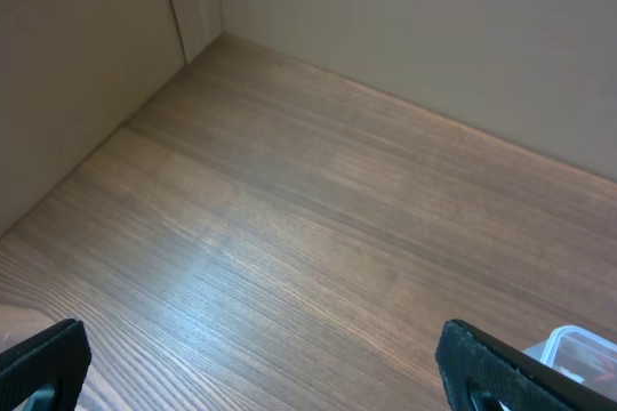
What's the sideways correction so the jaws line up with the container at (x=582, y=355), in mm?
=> right 296 mm
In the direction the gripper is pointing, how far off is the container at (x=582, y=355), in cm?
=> 17.8 cm
